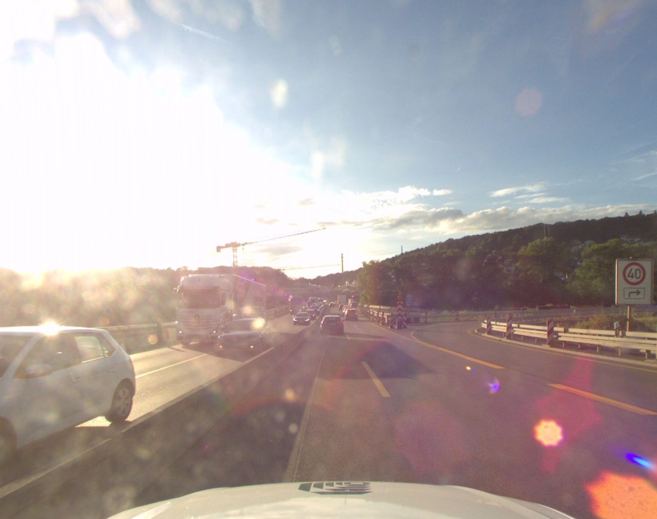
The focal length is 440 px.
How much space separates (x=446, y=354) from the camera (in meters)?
16.5

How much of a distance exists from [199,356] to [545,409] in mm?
13342

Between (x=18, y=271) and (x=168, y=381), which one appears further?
(x=18, y=271)

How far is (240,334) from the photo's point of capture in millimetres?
18278

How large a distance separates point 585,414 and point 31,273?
36736 mm

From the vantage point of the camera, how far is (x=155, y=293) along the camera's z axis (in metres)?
53.3

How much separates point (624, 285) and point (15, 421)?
17.3 m

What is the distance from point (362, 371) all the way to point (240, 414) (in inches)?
223

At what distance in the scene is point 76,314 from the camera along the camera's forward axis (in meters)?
30.1

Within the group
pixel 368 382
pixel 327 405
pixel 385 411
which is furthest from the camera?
pixel 368 382

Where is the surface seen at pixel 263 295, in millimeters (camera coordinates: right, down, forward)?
(-5560, 3076, 37604)

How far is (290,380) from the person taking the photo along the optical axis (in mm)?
10395

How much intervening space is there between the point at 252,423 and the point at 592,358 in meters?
13.1

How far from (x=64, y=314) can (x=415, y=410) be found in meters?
28.9

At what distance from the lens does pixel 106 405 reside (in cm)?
587

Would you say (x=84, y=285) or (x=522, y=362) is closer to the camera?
(x=522, y=362)

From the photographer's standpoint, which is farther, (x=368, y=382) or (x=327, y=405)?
(x=368, y=382)

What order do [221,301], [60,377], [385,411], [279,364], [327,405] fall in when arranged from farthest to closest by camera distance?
[221,301] → [279,364] → [327,405] → [385,411] → [60,377]

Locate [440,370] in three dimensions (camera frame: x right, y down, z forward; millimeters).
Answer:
(3146, 3049, 11909)

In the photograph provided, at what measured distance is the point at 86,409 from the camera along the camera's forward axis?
18.0 feet

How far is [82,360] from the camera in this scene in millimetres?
5413

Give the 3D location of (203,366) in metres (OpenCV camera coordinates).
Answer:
(-3.98, 3.34, 13.56)

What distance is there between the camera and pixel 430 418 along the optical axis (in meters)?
6.26
